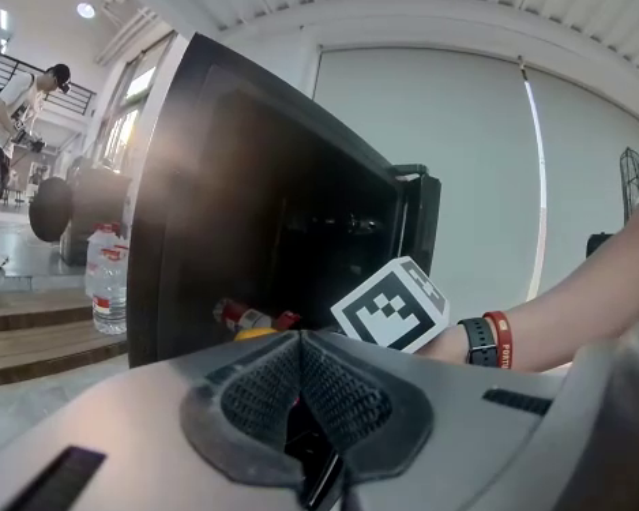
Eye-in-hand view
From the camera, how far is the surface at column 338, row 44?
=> 1374 mm
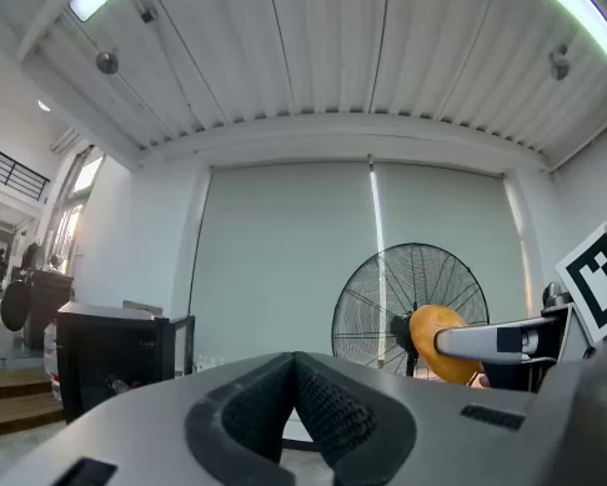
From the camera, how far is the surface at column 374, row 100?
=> 1718 mm
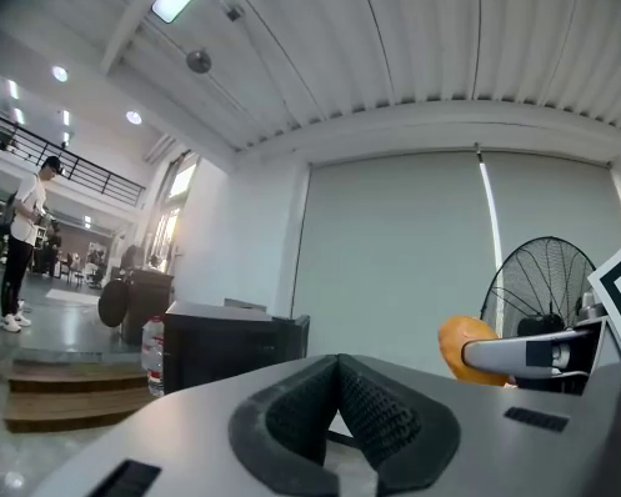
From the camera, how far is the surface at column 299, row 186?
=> 2152 mm
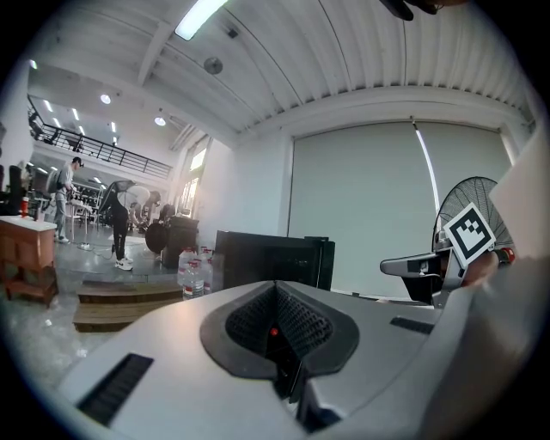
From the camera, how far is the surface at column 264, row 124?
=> 2088 mm
